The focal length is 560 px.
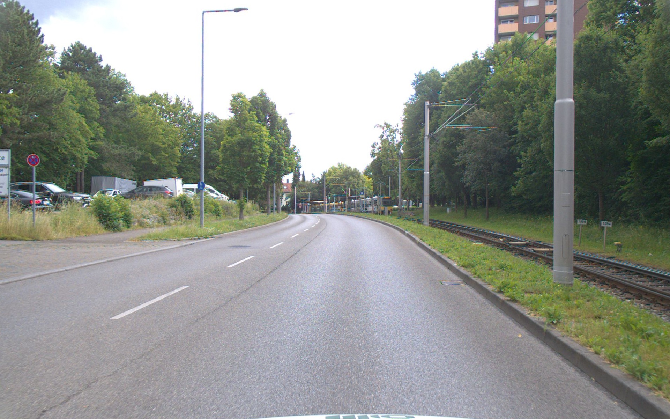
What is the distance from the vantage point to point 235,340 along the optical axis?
6367mm

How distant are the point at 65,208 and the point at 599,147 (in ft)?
80.5

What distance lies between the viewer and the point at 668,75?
17.9m

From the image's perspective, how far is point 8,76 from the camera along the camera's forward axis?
41.3 metres

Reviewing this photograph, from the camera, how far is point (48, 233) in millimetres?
21022

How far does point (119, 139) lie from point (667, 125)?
2484 inches

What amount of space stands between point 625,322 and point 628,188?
3131 centimetres

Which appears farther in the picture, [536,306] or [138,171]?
[138,171]

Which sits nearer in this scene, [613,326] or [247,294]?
[613,326]

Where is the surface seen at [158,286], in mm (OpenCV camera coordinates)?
(-3350, 1411, 10399)

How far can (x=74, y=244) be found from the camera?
20.4 meters

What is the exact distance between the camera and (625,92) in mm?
27323

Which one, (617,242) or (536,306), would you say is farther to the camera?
(617,242)

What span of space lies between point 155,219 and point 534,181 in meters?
25.4

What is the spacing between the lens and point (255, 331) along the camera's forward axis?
678cm

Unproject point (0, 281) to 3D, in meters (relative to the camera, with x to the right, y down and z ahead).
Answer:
(-6.39, 1.35, 10.58)

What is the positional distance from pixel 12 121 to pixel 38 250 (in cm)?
2496

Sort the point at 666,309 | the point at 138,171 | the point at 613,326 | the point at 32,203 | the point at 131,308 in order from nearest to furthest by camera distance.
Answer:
1. the point at 613,326
2. the point at 131,308
3. the point at 666,309
4. the point at 32,203
5. the point at 138,171

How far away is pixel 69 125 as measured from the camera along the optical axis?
4758cm

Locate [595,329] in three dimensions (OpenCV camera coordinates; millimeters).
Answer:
(2787, 1289, 6170)

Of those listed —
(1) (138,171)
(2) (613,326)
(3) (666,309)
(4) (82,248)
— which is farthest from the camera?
(1) (138,171)

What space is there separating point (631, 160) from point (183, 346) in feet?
101

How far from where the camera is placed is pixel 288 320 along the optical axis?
7.45 meters
